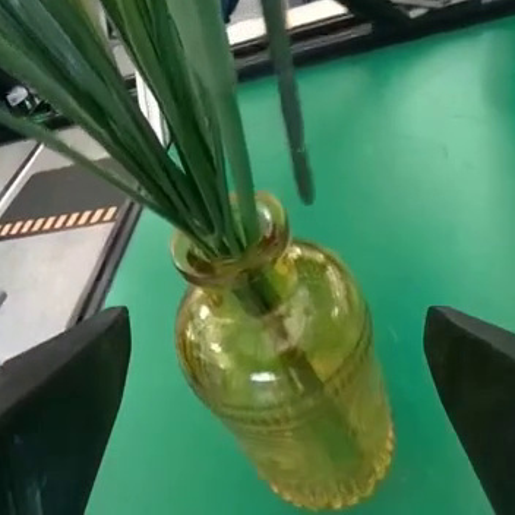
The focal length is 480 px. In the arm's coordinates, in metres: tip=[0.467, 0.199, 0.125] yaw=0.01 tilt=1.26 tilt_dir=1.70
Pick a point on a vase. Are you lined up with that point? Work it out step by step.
Vase: pixel (286, 376)
Spot straight below the gripper: below the image
Error right in the image ≈ -0.006 m
Error up in the image ≈ 0.007 m
Image right, in the arm's axes = (cos(yaw), sin(yaw)) = (cos(0.01), sin(0.01)) = (1.000, 0.010)
Image up, in the arm's axes = (-sin(yaw), cos(yaw)) = (-0.010, 1.000)
Move = error right · image right + error up · image up = -0.006 · (1.000, 0.010) + 0.007 · (-0.010, 1.000) = (-0.006, 0.007) m
New position = tip + move = (0.467, 0.199) + (-0.006, 0.007) = (0.461, 0.206) m
Distance to move = √((-0.006)² + 0.007²) = 0.009 m
Lined up (within 0.02 m)? 0.009 < 0.02, so yes
